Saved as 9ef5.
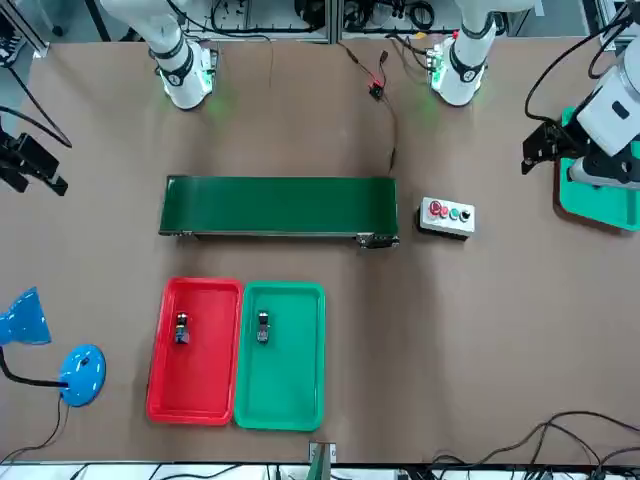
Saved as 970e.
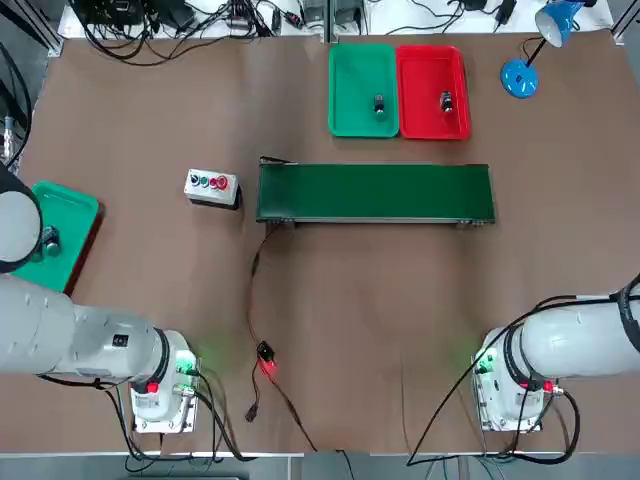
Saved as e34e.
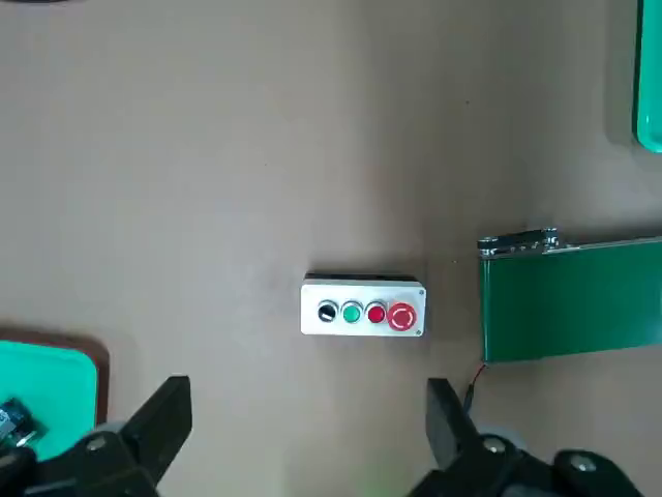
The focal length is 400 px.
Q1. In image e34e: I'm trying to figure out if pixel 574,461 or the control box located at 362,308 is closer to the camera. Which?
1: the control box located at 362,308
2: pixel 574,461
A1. 2

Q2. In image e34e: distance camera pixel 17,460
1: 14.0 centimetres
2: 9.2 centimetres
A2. 2

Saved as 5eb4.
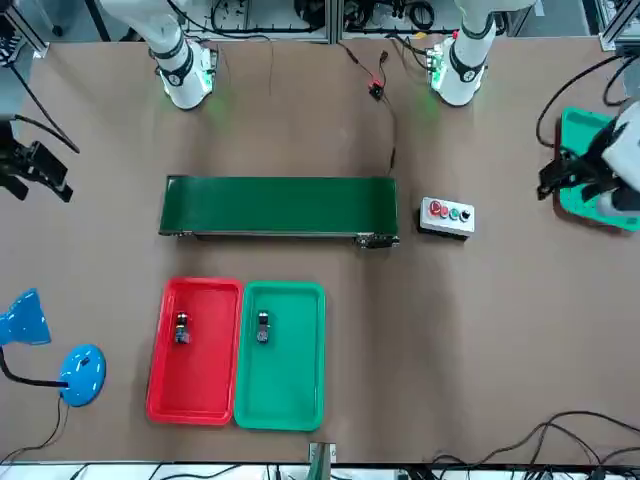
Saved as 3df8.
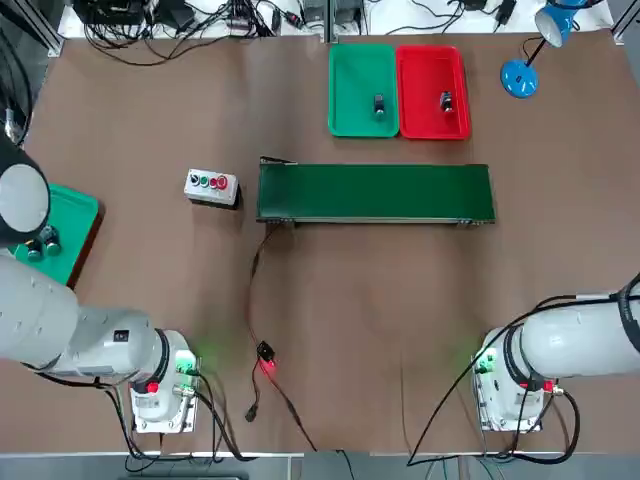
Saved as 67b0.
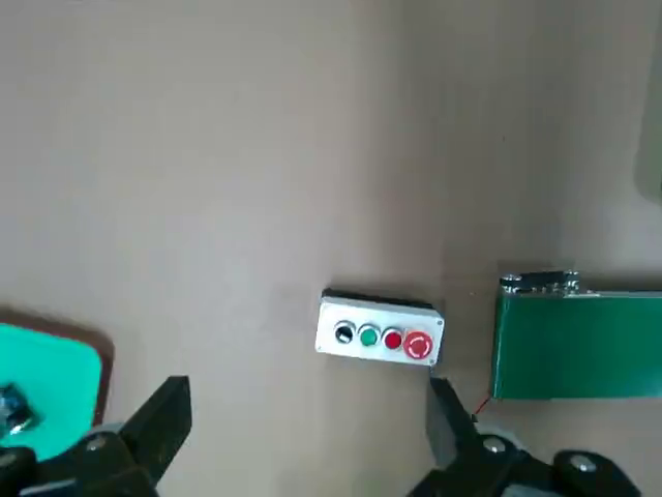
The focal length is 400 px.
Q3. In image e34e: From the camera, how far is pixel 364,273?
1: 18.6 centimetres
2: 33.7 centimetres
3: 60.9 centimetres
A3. 3

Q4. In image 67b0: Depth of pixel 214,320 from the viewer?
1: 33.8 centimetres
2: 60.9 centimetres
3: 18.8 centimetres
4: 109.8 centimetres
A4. 2

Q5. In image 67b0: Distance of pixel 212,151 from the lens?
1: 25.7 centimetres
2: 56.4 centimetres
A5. 2

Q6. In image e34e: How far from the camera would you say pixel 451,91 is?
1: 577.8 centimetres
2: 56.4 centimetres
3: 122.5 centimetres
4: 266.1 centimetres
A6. 2

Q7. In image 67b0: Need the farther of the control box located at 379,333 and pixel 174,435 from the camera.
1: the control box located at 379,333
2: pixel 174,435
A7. 1

